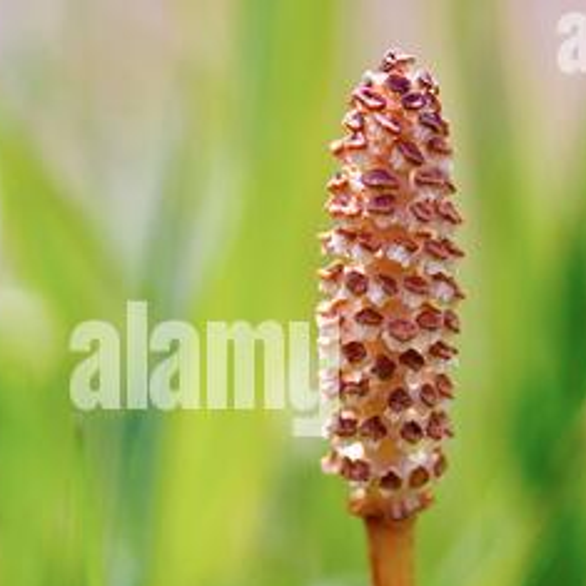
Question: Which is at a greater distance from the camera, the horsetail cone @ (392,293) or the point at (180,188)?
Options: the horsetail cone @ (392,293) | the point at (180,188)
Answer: the point at (180,188)

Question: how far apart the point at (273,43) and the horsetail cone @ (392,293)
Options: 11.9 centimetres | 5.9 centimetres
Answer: 5.9 centimetres

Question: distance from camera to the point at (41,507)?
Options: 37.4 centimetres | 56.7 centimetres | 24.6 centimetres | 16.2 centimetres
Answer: 24.6 centimetres

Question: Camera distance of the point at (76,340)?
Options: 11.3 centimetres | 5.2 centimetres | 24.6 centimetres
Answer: 24.6 centimetres

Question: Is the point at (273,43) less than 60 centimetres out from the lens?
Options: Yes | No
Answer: Yes

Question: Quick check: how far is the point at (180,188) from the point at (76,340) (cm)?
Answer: 1.6 centimetres

